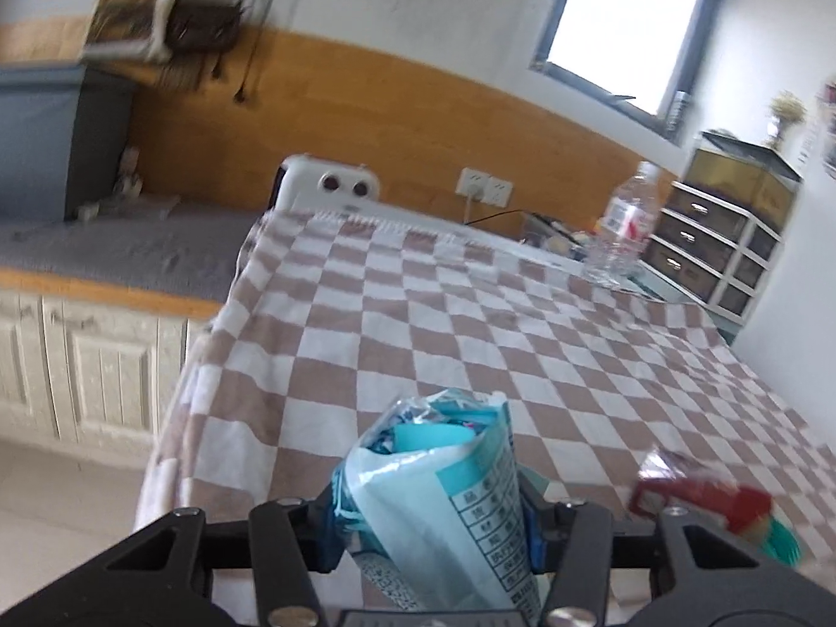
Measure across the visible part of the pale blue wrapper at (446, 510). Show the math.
Physical span: about 4.4 cm
Opposite edges: (343, 528), (520, 498)
Span in pixels = sqrt((520 - 343)^2 + (528 - 498)^2) = 180 px
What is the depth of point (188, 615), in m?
0.058
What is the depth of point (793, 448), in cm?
44.0
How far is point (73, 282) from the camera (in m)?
0.706
